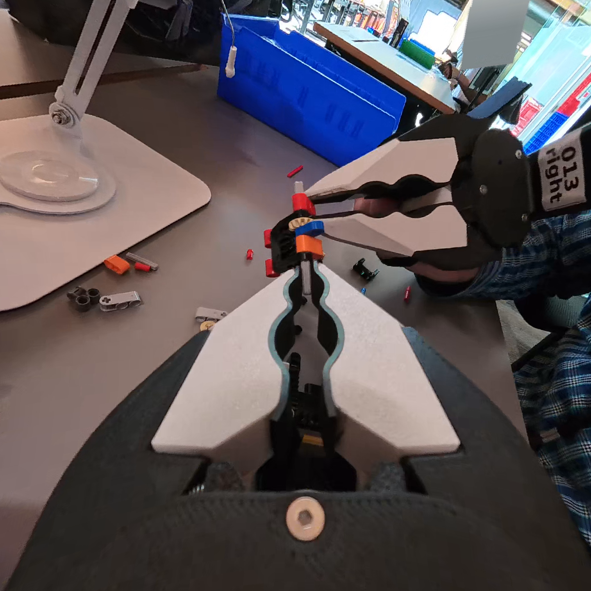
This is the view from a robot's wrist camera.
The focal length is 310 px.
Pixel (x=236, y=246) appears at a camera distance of 11.8 in.
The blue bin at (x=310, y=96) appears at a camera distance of 18.2 in.
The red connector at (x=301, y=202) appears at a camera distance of 5.9 in.
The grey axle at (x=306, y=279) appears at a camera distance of 5.2 in.
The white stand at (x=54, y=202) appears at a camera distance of 9.6 in.
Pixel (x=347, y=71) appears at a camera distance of 23.5 in.
